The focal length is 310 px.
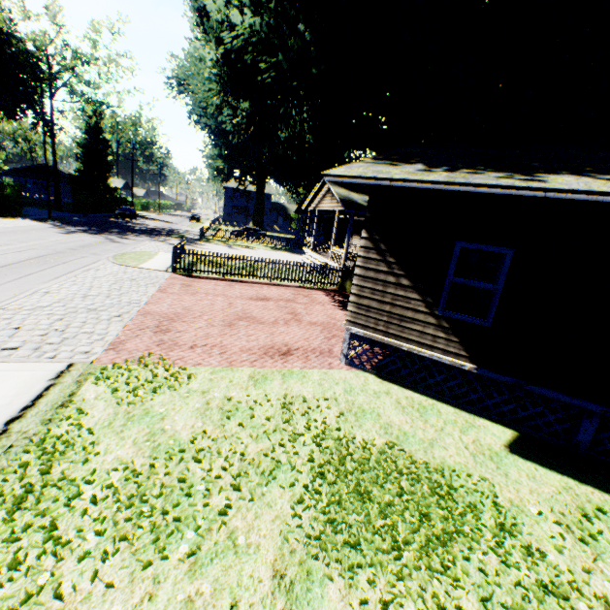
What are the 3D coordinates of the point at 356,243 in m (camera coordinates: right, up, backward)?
(4.87, 5.77, -29.31)

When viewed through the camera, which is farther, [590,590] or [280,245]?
[280,245]

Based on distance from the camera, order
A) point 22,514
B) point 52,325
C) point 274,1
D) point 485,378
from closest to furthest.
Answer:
point 22,514, point 485,378, point 52,325, point 274,1

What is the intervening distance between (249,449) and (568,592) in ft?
13.4

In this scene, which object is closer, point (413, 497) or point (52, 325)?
point (413, 497)

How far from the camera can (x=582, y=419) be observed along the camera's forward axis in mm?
5876

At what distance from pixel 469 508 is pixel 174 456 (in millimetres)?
4194

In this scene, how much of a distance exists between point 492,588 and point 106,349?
25.8 feet

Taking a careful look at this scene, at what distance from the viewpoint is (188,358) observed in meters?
7.32

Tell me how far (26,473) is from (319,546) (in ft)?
12.0

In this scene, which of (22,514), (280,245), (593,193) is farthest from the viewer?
(280,245)

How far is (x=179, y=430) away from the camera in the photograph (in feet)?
16.3

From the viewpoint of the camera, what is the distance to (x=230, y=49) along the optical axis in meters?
13.2

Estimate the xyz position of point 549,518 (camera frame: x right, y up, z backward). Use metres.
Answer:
(3.44, -3.01, -4.39)

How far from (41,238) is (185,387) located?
2067 centimetres

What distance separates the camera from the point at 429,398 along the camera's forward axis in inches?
284

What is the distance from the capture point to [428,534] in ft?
12.5

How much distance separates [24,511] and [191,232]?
38.8 m

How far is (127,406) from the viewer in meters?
5.34

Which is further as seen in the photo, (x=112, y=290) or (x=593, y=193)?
(x=112, y=290)

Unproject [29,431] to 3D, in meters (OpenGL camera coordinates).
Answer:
(-3.91, -1.79, -4.41)

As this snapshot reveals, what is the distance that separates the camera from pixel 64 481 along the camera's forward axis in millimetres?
3831

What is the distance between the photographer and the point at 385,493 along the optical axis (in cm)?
435
